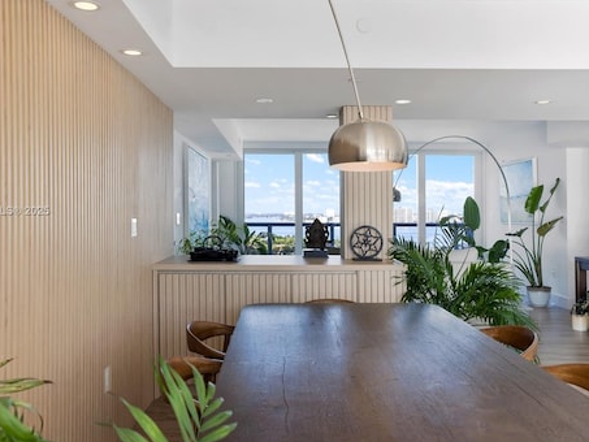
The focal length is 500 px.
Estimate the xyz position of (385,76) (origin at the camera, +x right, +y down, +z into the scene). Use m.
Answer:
(0.59, -0.94, 3.23)

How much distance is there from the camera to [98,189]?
2745 mm

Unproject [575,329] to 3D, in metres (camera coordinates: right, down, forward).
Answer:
(3.22, 1.25, 5.77)

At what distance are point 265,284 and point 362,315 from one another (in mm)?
1278

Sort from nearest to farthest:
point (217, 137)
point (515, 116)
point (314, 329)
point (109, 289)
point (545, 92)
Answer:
1. point (314, 329)
2. point (109, 289)
3. point (545, 92)
4. point (515, 116)
5. point (217, 137)

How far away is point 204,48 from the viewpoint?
3057mm

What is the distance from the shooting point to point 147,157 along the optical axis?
368 cm

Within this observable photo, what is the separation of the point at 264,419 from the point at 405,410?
408mm

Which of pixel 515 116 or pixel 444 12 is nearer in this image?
pixel 444 12

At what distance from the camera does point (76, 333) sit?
2456 mm

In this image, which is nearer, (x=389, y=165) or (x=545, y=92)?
(x=389, y=165)

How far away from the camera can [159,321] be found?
3990 millimetres

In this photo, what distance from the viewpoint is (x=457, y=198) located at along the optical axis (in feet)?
29.9

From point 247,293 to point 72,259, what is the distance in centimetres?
176

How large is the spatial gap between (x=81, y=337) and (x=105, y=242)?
58 cm

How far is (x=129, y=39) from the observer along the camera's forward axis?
8.51 ft

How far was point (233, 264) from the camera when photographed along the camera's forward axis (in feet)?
13.2

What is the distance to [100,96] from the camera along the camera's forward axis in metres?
2.76

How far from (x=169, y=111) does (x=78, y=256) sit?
2.18 m

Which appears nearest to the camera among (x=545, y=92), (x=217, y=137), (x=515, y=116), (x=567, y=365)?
(x=567, y=365)

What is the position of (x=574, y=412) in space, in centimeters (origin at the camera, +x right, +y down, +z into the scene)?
(81, 56, 146)

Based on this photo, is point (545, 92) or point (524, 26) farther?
point (545, 92)

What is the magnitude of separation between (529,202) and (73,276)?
6.01 m
